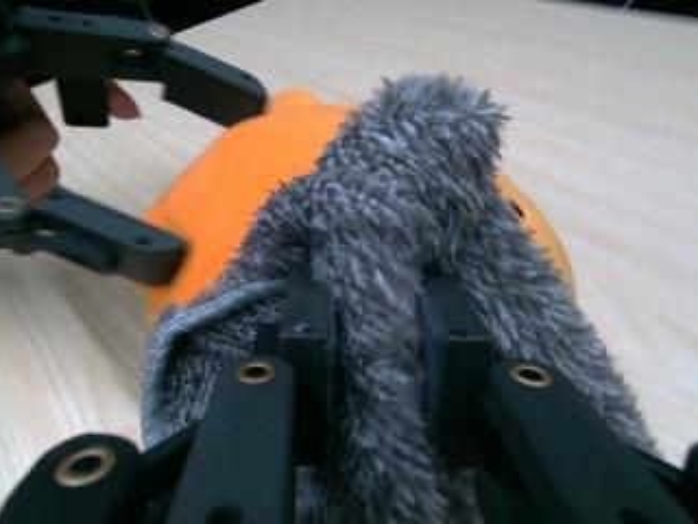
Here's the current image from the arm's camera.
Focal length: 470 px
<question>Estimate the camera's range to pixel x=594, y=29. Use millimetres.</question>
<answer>About 394 millimetres</answer>
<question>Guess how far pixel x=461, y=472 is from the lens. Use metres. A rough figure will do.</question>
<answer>About 0.08 metres</answer>
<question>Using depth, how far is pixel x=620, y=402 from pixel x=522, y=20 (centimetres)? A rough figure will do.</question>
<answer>About 42 centimetres</answer>
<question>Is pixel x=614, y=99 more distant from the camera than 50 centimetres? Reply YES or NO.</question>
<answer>NO</answer>
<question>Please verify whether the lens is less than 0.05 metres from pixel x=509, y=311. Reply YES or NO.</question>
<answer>NO</answer>
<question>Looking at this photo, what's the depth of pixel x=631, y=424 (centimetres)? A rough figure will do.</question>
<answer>About 9 centimetres</answer>
